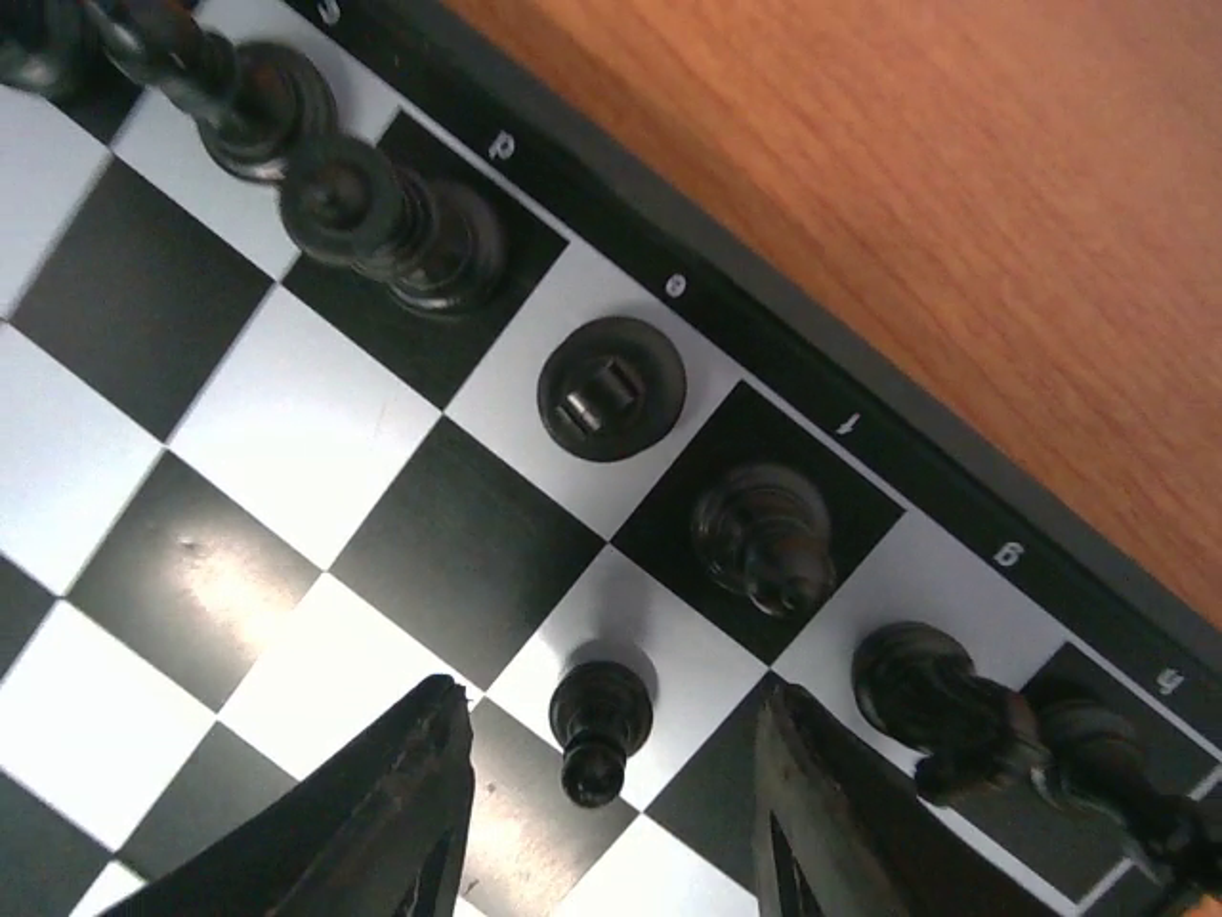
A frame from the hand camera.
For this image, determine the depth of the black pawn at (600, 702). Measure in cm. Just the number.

10.7

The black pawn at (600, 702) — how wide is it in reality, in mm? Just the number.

14

